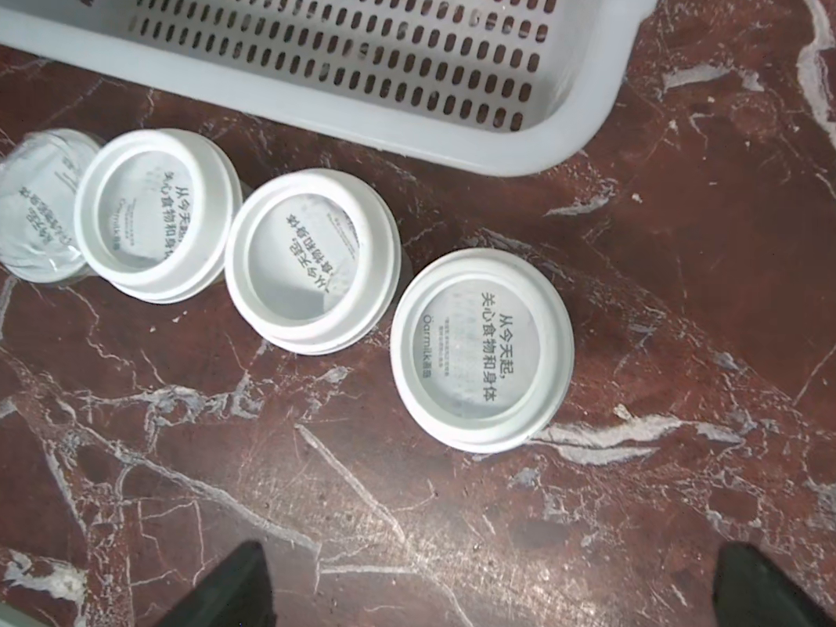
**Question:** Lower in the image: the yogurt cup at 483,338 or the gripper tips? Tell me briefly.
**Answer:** The gripper tips are lower in the image.

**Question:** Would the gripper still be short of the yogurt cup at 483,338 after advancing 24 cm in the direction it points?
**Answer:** no

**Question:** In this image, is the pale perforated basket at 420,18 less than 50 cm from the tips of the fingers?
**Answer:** yes

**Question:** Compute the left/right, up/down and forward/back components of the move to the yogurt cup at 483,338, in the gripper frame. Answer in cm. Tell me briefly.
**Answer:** Go 0.4 cm left, 2.7 cm down and 11.1 cm forward.

